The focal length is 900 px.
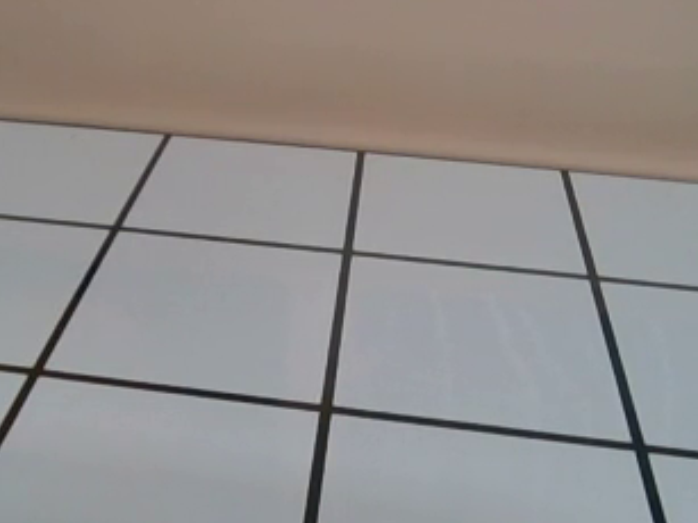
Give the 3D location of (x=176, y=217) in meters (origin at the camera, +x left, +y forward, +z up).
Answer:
(0.076, 0.394, 0.019)

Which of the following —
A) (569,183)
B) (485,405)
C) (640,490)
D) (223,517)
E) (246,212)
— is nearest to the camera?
(223,517)

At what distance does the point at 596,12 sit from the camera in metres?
0.460

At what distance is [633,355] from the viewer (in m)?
0.334

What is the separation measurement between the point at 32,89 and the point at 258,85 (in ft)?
0.418

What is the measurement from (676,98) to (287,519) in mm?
326

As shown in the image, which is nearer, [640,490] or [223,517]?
[223,517]

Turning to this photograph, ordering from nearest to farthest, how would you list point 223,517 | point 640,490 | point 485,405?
1. point 223,517
2. point 640,490
3. point 485,405

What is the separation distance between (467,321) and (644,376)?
64mm

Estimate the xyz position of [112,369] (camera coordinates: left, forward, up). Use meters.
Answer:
(0.081, 0.300, -0.037)

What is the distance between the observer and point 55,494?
250 millimetres

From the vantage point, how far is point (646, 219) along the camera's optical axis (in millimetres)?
425

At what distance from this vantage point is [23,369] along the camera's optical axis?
0.296m

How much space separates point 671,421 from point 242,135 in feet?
0.924

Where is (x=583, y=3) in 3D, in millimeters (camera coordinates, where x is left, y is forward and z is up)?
(-111, 458, 124)

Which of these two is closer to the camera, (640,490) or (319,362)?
(640,490)

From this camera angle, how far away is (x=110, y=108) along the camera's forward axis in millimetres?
494

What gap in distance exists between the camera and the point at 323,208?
0.411 meters

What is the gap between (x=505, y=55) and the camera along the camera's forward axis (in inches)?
18.57

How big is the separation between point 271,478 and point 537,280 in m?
0.157

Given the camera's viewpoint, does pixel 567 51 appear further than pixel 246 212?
Yes

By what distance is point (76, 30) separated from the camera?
0.476 meters
